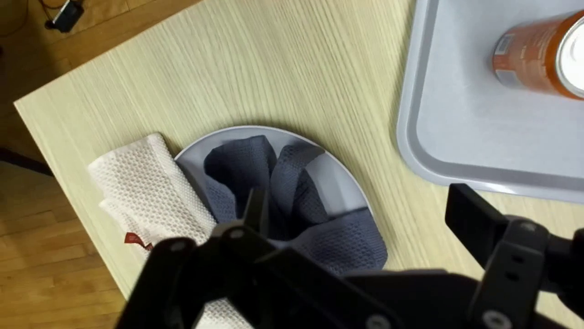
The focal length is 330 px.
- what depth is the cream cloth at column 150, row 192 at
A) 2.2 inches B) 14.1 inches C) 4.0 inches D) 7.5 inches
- B
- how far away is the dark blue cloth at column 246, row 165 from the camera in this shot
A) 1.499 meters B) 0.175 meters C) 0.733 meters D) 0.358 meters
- D
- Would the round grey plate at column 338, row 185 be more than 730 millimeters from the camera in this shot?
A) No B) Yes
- A
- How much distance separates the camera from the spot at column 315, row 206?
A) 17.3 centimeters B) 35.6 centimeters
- B
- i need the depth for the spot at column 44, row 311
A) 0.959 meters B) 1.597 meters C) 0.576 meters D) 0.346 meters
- B
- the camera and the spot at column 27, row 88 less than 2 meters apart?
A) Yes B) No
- A
